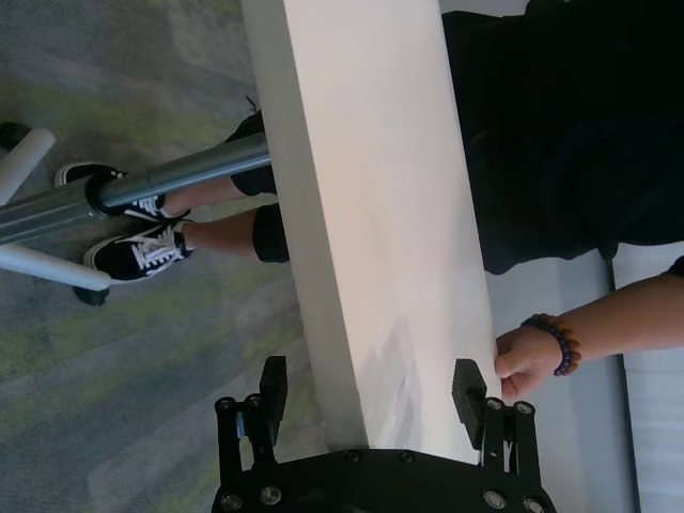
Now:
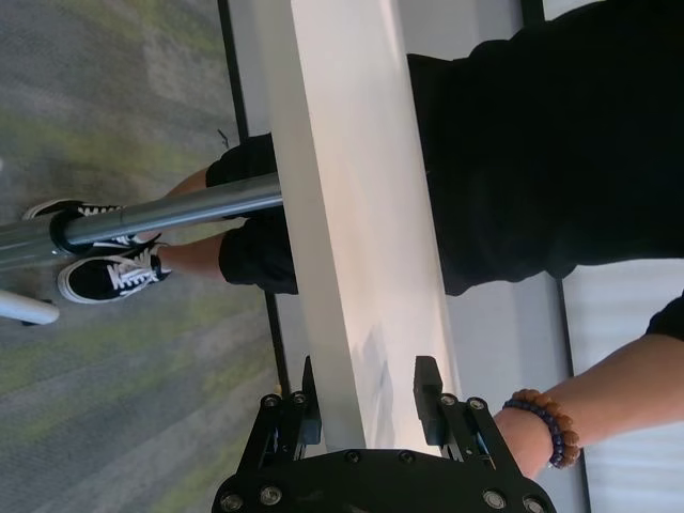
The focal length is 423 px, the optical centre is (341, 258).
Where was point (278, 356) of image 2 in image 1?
hidden
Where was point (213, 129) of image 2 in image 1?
[241, 96]
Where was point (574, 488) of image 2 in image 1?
[618, 451]
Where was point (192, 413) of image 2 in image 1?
[235, 378]
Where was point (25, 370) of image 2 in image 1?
[78, 338]
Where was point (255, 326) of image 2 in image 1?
[291, 293]
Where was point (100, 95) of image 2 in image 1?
[129, 65]
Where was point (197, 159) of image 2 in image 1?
[227, 127]
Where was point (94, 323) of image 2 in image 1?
[138, 293]
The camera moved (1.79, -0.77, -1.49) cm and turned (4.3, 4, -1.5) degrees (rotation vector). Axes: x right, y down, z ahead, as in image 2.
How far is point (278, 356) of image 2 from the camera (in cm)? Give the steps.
Same point in image 1: hidden, so can't triangulate
Depth ≈ 163.4 cm
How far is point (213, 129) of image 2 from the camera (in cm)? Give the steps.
Same point in image 1: (241, 96)
Lens distortion: small
Corrected for the turn = (241, 96) rotated by (-4.3, -4, 1.5) degrees = (216, 126)
Disparity in x = 216 - 213 = 3 px, too small to triangulate
Depth ≈ 145.7 cm
